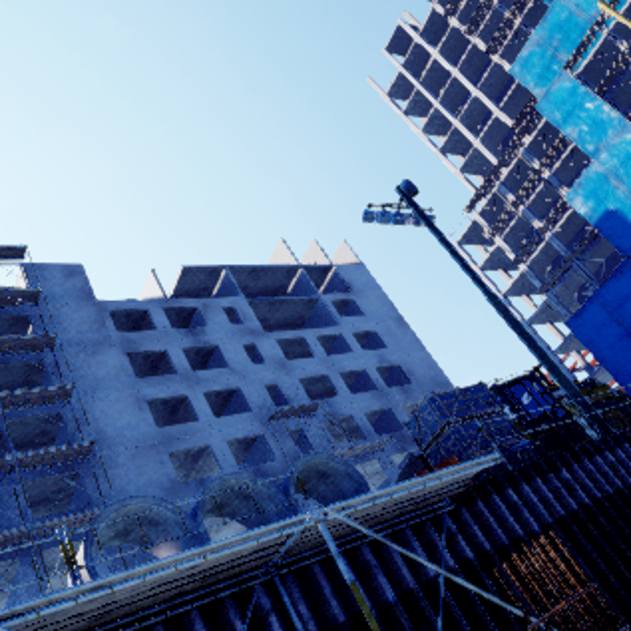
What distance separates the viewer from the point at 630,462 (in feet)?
49.9

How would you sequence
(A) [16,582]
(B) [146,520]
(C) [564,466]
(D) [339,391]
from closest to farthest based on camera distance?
(B) [146,520] < (C) [564,466] < (A) [16,582] < (D) [339,391]

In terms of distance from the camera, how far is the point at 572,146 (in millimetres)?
57172

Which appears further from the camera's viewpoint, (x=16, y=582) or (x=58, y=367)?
(x=58, y=367)

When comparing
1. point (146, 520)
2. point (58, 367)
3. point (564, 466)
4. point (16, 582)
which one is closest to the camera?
point (146, 520)

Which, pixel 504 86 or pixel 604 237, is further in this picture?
pixel 504 86

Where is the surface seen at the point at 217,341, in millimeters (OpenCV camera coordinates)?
(-7107, 1943, 47356)

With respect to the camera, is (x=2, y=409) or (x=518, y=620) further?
(x=2, y=409)

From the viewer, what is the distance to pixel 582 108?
54.1 metres

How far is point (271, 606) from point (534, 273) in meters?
57.0

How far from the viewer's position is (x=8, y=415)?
118 ft

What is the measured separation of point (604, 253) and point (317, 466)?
176ft

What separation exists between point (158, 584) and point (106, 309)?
130ft

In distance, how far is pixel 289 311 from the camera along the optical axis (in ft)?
185

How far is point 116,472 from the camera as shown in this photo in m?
36.3

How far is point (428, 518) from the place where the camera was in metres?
11.4

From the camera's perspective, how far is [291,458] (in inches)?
1666

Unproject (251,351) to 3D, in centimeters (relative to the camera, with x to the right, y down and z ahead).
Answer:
(-496, 288, 5087)

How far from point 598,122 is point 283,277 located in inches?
1196

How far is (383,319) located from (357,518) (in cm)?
4957

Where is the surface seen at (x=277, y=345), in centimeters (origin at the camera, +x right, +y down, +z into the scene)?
(-285, 236, 4988)

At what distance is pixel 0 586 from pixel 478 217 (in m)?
51.9

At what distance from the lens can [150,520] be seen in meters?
10.1
